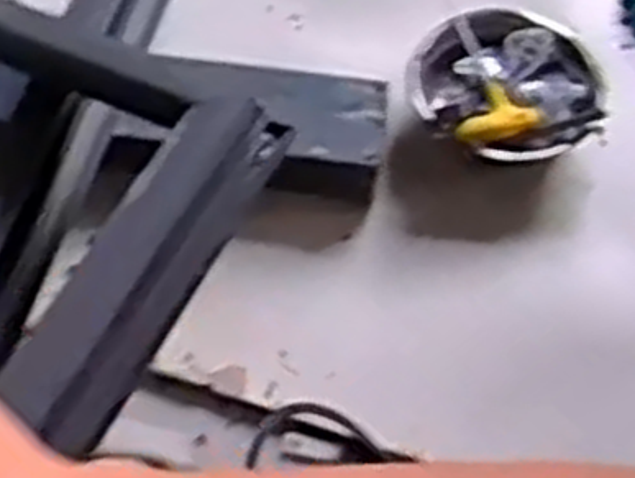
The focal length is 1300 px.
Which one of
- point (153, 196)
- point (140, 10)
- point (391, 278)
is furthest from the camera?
point (140, 10)

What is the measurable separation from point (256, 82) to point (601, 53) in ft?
1.149

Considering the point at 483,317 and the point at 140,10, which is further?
the point at 140,10

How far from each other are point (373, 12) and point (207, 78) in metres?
0.245

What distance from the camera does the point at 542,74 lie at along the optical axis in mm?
1278

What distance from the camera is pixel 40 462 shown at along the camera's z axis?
40.2cm

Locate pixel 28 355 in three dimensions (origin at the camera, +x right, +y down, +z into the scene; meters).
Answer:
(-0.235, 0.094, 1.080)

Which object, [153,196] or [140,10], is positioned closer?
[153,196]

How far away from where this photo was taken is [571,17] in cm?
136.5

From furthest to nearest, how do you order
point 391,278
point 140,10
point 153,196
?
point 140,10 > point 391,278 > point 153,196

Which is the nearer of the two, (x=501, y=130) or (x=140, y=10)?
(x=501, y=130)

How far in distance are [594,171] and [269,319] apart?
0.341m

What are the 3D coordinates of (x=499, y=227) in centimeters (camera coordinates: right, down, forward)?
(16.7, -1.1, 118.8)

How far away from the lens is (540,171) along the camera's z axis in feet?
3.939

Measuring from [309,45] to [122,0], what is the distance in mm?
204

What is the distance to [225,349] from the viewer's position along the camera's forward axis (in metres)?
1.119

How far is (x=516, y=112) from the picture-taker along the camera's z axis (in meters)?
1.186

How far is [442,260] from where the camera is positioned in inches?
46.60

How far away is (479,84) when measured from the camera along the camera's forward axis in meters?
1.229

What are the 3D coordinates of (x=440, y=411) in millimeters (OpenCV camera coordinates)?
(104, 144, 1106)

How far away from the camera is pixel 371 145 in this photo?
46.15 inches

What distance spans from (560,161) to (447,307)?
0.184 meters

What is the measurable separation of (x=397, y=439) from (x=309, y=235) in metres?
0.220
